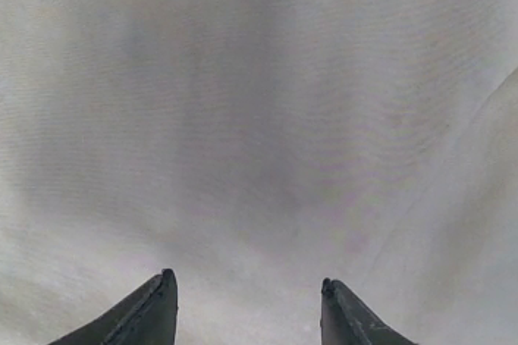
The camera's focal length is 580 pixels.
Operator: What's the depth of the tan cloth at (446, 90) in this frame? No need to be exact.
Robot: Roughly 6 in.
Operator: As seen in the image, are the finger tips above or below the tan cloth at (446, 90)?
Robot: Below.
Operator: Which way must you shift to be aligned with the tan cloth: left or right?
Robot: Right.
